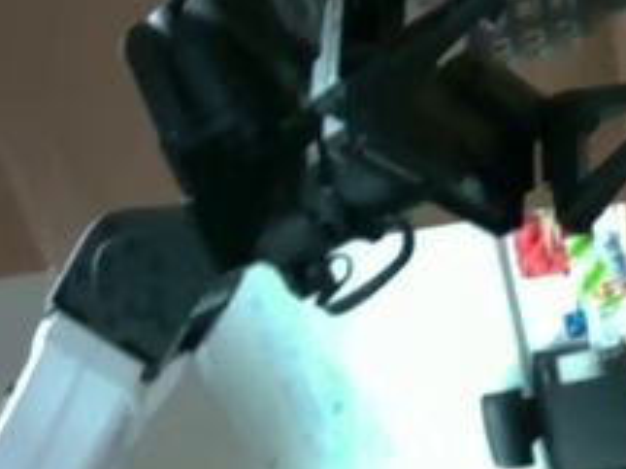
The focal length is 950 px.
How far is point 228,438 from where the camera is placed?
3.148 m

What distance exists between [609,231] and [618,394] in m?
0.597

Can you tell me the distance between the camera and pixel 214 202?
17.16 inches

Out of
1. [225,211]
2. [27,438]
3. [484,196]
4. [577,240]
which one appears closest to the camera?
[484,196]

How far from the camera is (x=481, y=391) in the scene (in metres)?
2.974

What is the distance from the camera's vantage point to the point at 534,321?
270.7 centimetres

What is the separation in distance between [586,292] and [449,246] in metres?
0.545

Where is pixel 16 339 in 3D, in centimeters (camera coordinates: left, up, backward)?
(83.2, -31.5, -300.2)

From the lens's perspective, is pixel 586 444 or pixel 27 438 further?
pixel 586 444

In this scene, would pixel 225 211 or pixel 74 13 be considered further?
pixel 74 13

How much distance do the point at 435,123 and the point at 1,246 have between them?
79.6 cm

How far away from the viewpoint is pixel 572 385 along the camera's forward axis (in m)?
2.559

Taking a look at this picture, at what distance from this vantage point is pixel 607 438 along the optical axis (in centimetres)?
261.6

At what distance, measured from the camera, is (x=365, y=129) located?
1.132ft

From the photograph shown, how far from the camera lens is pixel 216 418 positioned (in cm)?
311.6

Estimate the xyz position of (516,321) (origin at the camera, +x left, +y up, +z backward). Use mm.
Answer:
(-607, -258, -2771)

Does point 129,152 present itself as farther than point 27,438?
Yes

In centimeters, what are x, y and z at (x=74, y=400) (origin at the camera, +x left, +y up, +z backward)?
(10.5, -7.7, -46.4)

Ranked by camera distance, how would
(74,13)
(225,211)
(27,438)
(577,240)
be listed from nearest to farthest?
(225,211) → (27,438) → (74,13) → (577,240)

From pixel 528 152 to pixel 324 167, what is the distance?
0.088 m

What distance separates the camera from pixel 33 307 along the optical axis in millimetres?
2939

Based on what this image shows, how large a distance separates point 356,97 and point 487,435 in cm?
275.5

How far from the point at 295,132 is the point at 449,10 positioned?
0.120 metres
